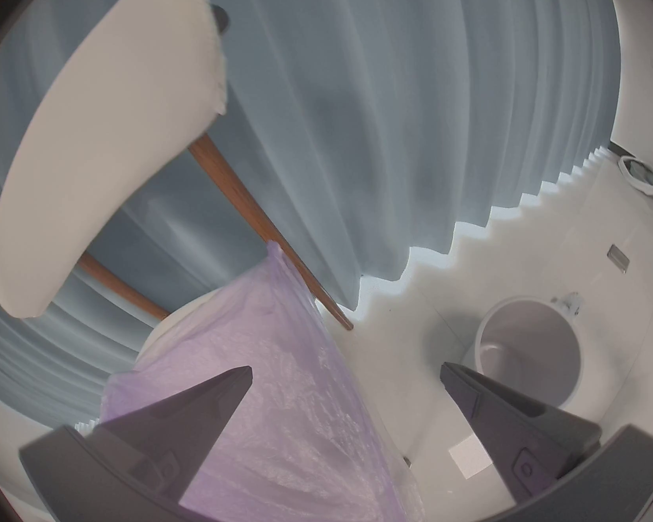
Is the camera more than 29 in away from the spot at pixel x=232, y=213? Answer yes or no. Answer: no
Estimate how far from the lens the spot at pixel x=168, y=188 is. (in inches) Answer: 10.6 in
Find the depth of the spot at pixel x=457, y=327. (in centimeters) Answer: 50.9 cm
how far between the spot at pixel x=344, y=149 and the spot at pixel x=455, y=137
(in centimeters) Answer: 28.1 cm
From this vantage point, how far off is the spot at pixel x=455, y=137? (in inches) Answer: 15.7 in
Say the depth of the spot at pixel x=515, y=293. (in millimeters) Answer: 512 mm
